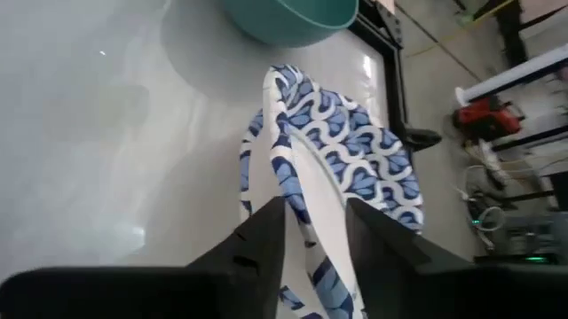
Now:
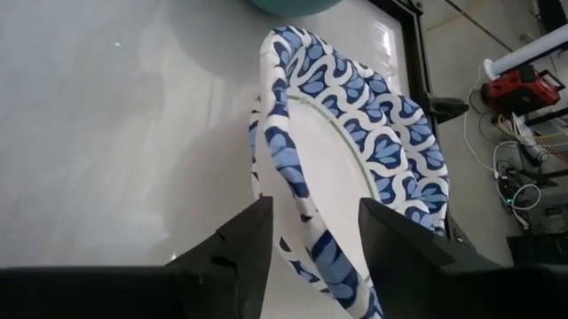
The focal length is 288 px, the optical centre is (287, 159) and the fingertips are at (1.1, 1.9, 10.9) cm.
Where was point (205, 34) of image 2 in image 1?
[196, 55]
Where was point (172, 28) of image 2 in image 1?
[163, 42]
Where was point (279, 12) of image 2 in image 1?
[269, 42]
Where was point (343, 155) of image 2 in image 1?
[324, 186]
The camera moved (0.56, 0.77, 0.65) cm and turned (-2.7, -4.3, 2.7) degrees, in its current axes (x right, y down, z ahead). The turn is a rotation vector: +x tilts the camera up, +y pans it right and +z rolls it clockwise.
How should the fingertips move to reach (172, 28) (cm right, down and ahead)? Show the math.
Same point in image 1: (163, 42)
Lens distortion: small
Corrected for the turn = (163, 42) rotated by (2.7, 4.3, -2.7) degrees = (180, 35)
Parallax in x = 180 - 172 = 8 px, too small to triangulate
Depth ≈ 21.5 cm
Right of the camera ≈ -8.7 cm
Down from the camera ≈ -9.9 cm
Offset = (right, down, depth) - fingertips = (-8.7, -9.9, 21.5) - (1.1, 1.9, 10.9) = (-9.8, -11.8, 10.6) cm
Between the fingers? no
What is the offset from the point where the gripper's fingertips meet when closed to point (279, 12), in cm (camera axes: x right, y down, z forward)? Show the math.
Same point in image 1: (269, 42)
Lens distortion: small, but the shift is too small to rely on once the turn is undone
Depth ≈ 25.7 cm
Right of the camera = (x - centre x) · depth / focal length = (279 - 287) · 25.7 / 288 = -0.7 cm
Down from the camera = (y - centre y) · depth / focal length = (12 - 159) · 25.7 / 288 = -13.1 cm
Offset = (right, down, depth) - fingertips = (-0.7, -13.1, 25.7) - (1.1, 1.9, 10.9) = (-1.8, -15.0, 14.8) cm
Between the fingers? no
